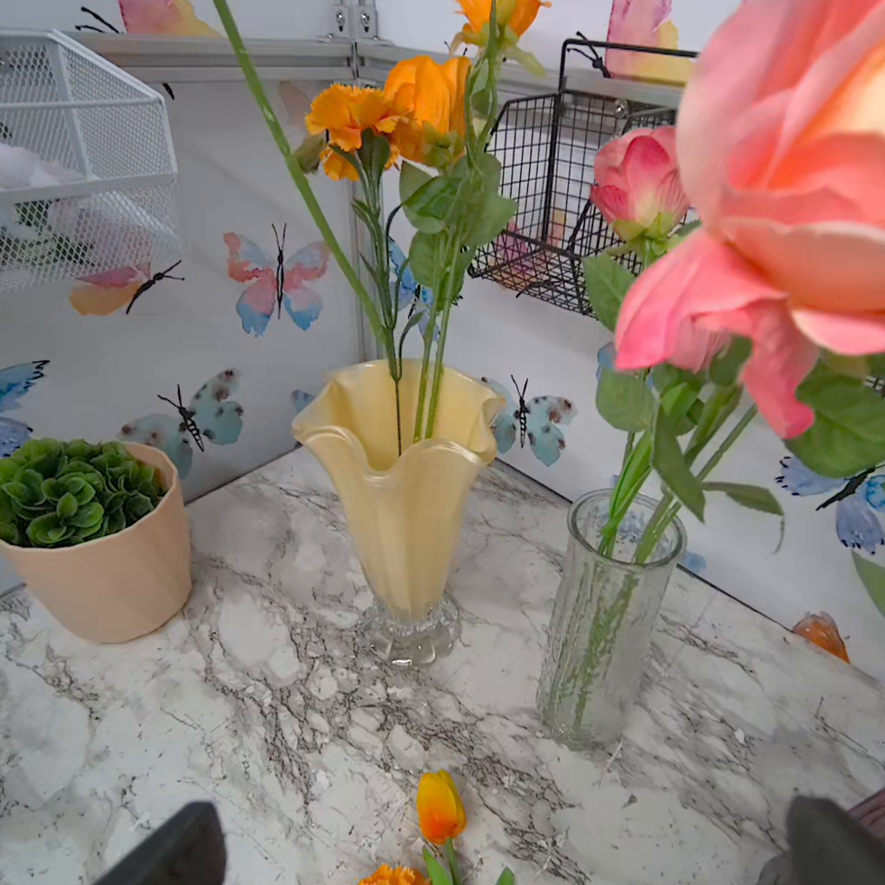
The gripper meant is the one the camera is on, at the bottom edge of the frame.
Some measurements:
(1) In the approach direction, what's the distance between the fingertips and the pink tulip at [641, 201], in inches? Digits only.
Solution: 13.3
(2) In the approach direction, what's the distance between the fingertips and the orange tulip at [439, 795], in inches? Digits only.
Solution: 8.4
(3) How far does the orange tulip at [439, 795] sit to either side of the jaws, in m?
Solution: left: 0.039
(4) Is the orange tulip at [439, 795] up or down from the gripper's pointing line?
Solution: down
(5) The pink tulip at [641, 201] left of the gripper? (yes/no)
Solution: No.
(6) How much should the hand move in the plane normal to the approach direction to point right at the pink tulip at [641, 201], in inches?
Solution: right: 3.5, then up: 3.3
